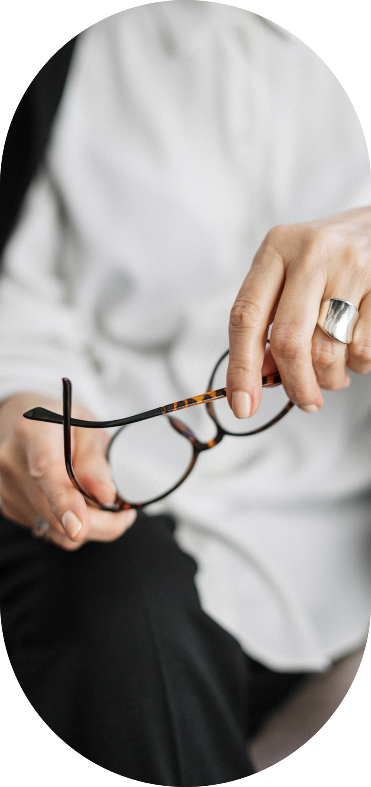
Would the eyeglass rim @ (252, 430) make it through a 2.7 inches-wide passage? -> yes
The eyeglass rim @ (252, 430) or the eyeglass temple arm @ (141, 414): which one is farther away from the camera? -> the eyeglass rim
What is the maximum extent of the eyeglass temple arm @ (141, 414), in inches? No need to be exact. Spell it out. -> five inches
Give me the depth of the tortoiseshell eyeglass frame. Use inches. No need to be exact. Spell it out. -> eleven inches
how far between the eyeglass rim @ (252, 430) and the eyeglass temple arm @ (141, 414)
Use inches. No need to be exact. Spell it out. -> four inches
